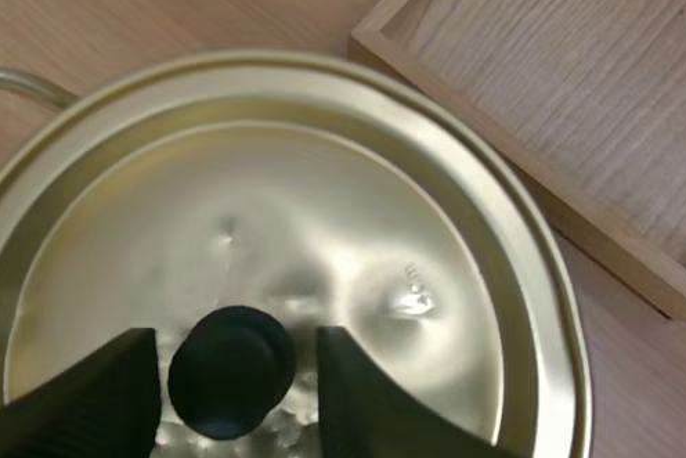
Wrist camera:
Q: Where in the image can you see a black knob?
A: (233, 372)
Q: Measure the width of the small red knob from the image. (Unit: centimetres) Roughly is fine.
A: The camera can't see the small red knob from here.
